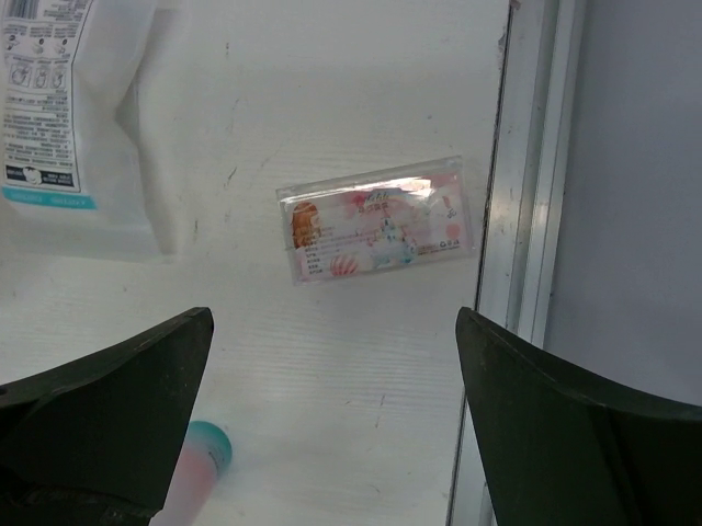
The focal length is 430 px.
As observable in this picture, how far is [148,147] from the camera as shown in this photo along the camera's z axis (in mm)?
280

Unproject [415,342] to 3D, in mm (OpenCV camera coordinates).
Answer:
(43, 49, 288)

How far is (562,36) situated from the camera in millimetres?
273

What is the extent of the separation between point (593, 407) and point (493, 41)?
0.26m

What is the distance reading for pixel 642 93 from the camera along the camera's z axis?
22.0 centimetres

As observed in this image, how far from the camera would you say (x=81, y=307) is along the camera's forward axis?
298 millimetres

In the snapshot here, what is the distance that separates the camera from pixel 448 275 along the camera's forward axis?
0.919 ft

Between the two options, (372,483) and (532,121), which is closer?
(532,121)

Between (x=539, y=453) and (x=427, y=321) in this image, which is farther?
(x=427, y=321)

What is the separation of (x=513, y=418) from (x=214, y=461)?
0.24 metres

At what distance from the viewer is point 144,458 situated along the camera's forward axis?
101 mm

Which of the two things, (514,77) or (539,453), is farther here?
(514,77)

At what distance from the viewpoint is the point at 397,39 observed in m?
0.26

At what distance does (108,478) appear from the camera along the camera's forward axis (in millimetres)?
86

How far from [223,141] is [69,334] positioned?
175 mm

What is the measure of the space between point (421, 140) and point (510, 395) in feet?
0.67

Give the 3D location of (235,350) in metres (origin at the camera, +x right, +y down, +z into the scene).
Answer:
(-0.080, 0.055, 0.295)

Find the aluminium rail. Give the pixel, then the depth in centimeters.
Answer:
(527,219), 28.3 centimeters
